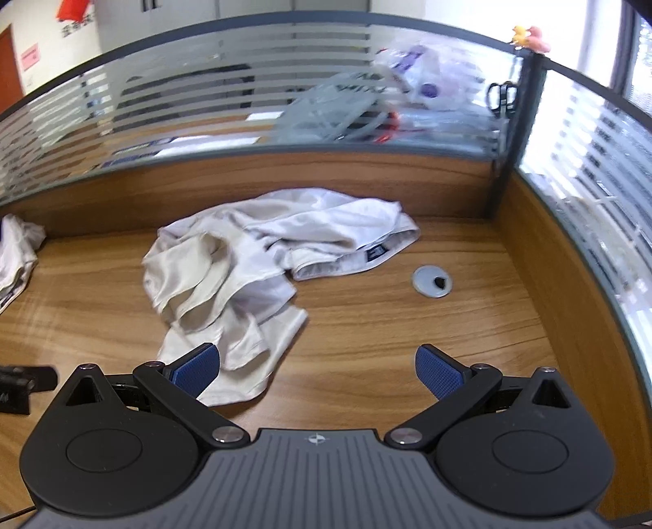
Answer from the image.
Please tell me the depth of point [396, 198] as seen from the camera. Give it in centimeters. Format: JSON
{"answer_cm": 49.5}
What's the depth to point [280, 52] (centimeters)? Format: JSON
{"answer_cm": 32.4}
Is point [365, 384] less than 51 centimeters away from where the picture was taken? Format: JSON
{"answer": true}
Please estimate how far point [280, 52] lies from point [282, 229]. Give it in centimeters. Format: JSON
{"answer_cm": 25.7}
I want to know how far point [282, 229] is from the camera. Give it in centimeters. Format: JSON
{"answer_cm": 43.7}
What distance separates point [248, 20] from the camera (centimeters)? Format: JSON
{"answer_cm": 28.1}
